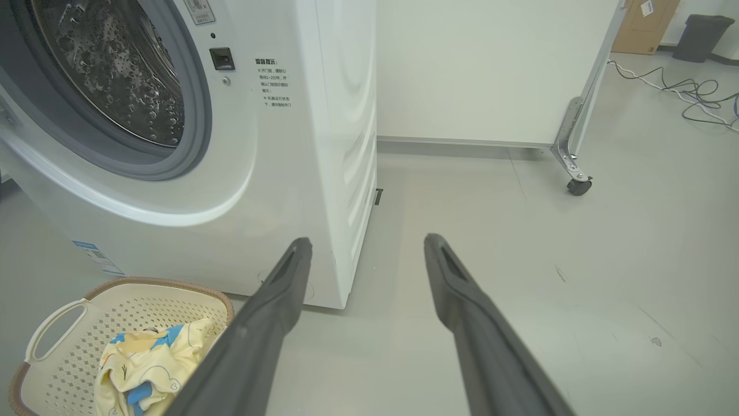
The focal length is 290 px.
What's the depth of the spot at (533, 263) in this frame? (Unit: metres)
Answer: I'd say 0.647 metres.
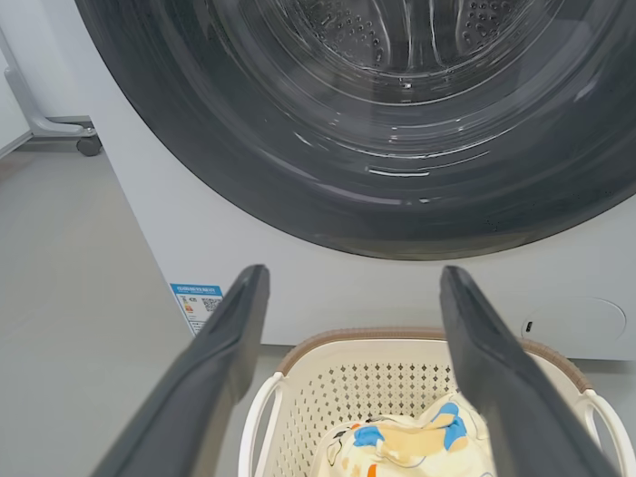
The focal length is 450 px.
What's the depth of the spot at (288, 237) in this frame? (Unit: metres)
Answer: I'd say 0.461 metres.
